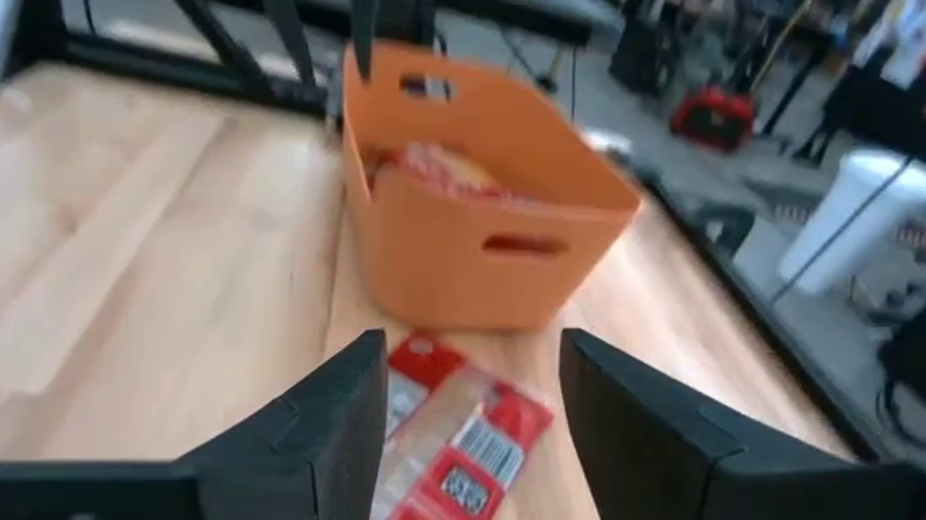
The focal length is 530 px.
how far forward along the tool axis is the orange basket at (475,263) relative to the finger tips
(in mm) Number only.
215
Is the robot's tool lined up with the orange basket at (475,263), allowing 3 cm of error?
No.
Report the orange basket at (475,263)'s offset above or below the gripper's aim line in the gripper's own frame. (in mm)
down: 65
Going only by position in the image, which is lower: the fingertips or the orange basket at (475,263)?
The fingertips.
